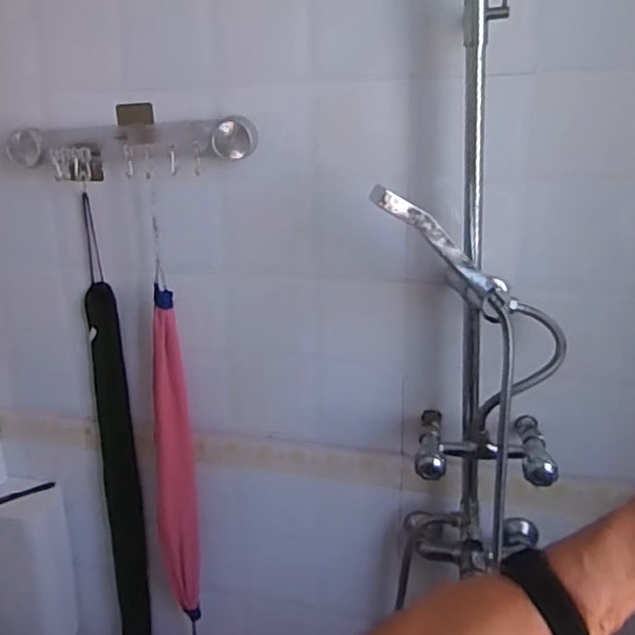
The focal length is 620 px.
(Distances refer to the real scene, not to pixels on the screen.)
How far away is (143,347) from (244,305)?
0.205 m

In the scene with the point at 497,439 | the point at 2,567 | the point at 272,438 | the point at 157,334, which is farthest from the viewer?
the point at 2,567

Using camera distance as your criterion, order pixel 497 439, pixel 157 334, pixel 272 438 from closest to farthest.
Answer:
pixel 497 439
pixel 157 334
pixel 272 438

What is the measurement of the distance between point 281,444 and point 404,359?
0.270m

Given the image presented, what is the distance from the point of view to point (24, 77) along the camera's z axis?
3.090ft

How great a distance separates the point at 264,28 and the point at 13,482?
96.8 centimetres

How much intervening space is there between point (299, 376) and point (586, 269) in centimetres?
46.4

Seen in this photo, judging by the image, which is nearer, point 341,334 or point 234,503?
point 341,334

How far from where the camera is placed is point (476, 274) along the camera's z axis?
32.36 inches

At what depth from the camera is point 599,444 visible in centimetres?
93.6

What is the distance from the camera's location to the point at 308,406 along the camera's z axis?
3.515 ft

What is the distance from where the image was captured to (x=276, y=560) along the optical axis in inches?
46.41

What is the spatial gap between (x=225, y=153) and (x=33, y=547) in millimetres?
839

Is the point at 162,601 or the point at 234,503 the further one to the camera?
the point at 162,601

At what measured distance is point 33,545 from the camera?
3.853 feet

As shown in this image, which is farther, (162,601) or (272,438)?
(162,601)

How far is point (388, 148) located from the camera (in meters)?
0.905

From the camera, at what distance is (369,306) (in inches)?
38.92

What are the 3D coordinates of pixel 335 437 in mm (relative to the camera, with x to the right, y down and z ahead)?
(27, 200, 1080)

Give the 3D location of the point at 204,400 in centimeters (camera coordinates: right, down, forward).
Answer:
(-19.8, 14.3, 107.7)

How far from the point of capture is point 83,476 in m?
1.248

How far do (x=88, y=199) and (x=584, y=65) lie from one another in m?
0.760

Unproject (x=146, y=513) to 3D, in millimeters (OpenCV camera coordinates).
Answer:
(-327, 370, 1193)
